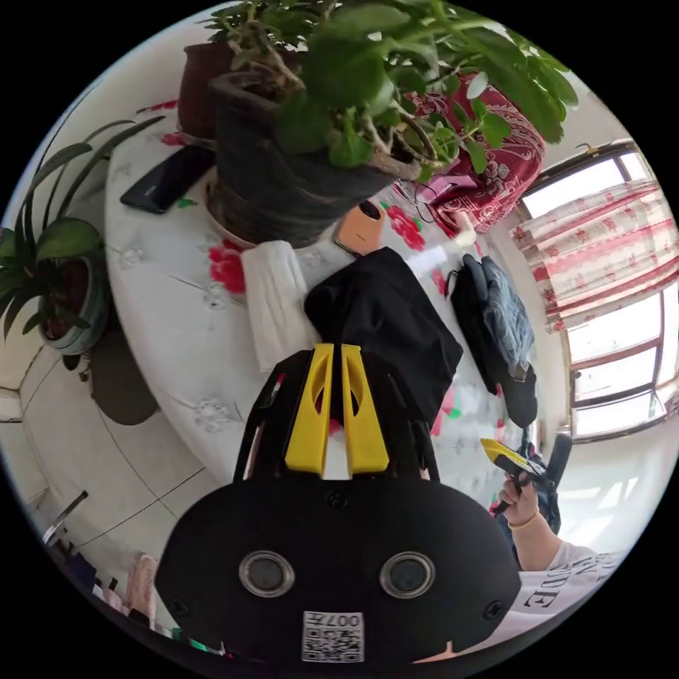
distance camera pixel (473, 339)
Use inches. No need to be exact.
13 in.
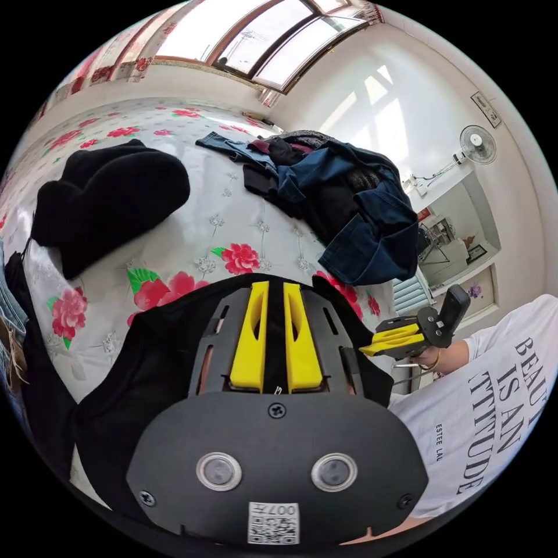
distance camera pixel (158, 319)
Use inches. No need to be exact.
7 in.
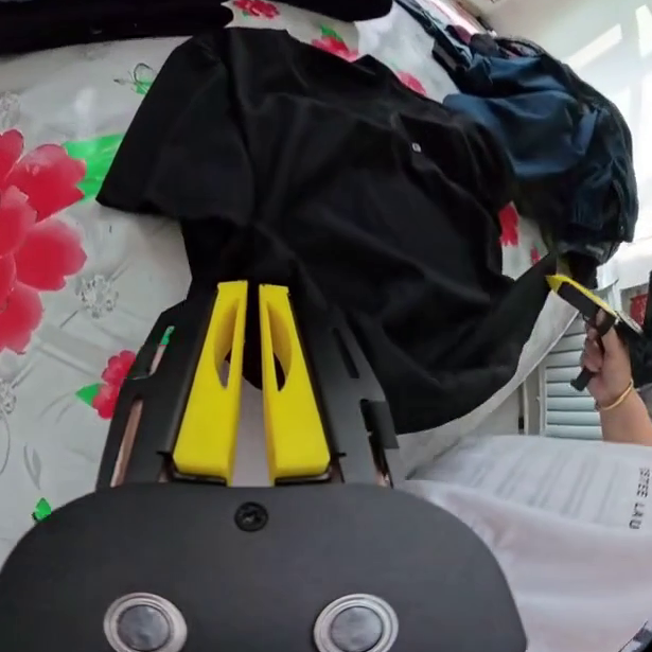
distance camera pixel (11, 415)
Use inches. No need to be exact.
6 in.
